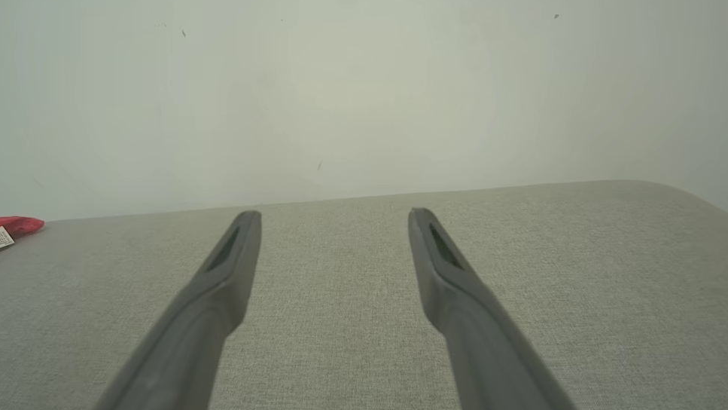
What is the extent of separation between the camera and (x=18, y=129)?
652mm

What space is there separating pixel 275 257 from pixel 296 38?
0.37 m

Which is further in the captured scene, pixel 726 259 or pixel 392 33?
pixel 392 33

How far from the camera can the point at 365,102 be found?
0.60m

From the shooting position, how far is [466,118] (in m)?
0.60

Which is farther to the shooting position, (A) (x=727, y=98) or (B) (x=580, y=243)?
(A) (x=727, y=98)

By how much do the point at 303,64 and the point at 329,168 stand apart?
174 mm

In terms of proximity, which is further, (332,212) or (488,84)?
(488,84)

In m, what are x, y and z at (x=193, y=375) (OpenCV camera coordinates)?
(-0.032, 0.032, 0.067)

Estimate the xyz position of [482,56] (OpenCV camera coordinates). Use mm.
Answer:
(179, -224, 559)

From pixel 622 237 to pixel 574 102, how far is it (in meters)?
0.30

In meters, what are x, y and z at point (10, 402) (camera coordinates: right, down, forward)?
(-0.254, 0.142, 0.238)

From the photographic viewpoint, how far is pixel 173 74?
0.60 metres

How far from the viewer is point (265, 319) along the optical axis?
0.29m

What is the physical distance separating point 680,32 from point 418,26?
0.37 m

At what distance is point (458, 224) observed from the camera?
392 mm

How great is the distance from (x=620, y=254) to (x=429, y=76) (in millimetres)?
370

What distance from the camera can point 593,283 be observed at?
0.29 metres

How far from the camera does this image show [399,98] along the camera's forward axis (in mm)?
591

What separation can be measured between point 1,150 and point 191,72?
1.477 feet

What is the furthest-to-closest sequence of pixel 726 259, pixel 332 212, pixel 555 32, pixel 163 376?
pixel 555 32 → pixel 332 212 → pixel 726 259 → pixel 163 376

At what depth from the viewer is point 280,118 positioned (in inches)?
24.28

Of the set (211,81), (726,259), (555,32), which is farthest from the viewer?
(211,81)
